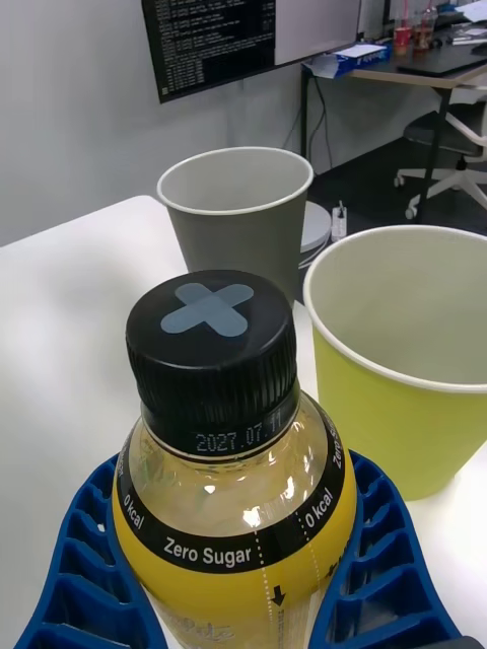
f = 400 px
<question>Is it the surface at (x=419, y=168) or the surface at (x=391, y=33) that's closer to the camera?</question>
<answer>surface at (x=391, y=33)</answer>
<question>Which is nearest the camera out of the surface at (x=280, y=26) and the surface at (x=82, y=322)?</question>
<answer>surface at (x=82, y=322)</answer>
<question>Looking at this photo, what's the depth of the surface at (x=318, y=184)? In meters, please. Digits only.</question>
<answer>2.70</answer>
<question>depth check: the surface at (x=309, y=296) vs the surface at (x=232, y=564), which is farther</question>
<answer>surface at (x=309, y=296)</answer>
